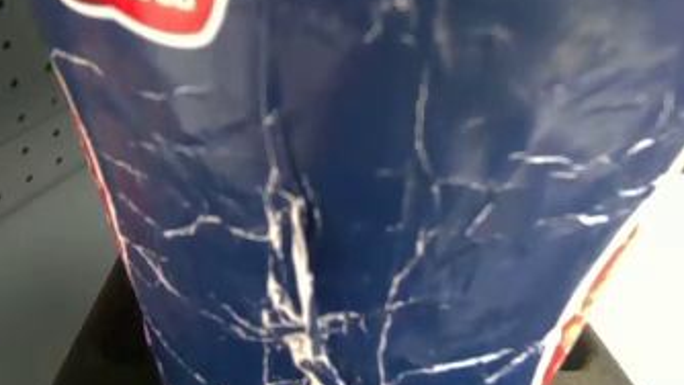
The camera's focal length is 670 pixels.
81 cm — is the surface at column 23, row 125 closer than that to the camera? Yep.
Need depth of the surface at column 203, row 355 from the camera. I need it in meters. 0.059 m.
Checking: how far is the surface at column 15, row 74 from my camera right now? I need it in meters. 0.360 m.
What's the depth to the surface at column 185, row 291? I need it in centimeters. 5.5 cm.
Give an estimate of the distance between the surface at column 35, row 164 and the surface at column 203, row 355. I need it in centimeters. 39.0 cm.
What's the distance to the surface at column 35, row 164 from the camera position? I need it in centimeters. 40.6 cm.
